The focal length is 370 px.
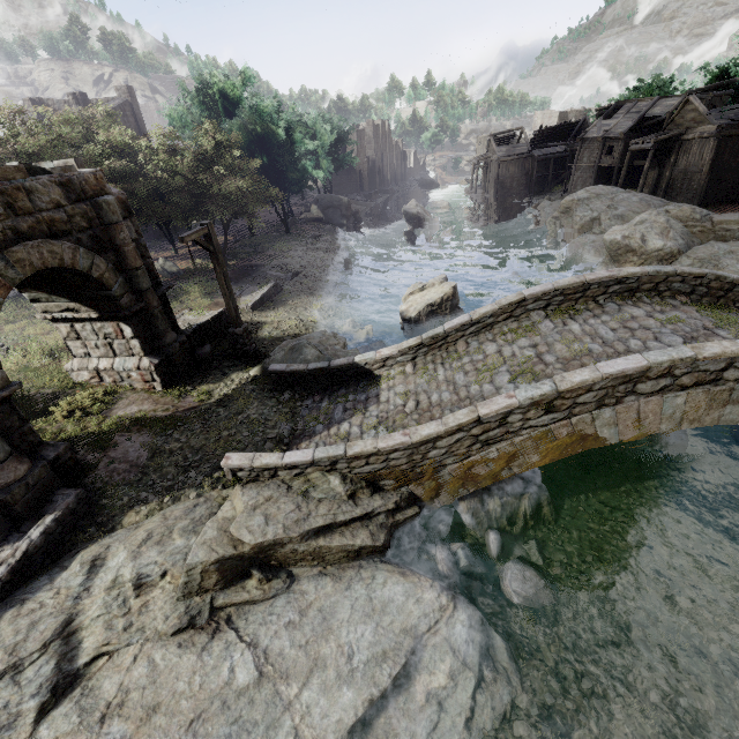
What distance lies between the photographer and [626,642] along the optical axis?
22.9 ft

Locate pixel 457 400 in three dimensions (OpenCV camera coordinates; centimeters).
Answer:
(206, 71, 862)

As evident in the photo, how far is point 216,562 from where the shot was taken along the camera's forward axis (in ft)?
21.3

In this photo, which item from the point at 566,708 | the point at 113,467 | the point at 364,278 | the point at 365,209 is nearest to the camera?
the point at 566,708

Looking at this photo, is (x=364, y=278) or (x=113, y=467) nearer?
(x=113, y=467)

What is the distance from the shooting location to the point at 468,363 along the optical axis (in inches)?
375

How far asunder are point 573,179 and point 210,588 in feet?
179

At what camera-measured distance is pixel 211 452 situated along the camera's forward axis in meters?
9.30

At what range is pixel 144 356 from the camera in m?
11.4

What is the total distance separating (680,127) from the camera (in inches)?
1283

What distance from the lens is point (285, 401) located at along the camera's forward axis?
10.9 m

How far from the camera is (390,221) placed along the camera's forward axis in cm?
5347

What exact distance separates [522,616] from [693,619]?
3.26 m

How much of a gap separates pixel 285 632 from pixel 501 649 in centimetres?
393

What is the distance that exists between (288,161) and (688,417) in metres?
33.9

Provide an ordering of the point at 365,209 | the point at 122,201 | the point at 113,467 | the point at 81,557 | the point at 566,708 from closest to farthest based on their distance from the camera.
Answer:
the point at 566,708, the point at 81,557, the point at 113,467, the point at 122,201, the point at 365,209

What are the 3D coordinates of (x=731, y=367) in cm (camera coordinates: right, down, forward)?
(605, -3, 618)

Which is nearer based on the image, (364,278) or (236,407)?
(236,407)

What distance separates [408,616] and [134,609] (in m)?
4.79

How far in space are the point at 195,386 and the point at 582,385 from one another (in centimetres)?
1108

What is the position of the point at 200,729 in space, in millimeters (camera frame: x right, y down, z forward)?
(-2482, 5278, 5422)

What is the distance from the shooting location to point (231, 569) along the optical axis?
22.1ft

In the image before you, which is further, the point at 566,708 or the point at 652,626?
the point at 652,626
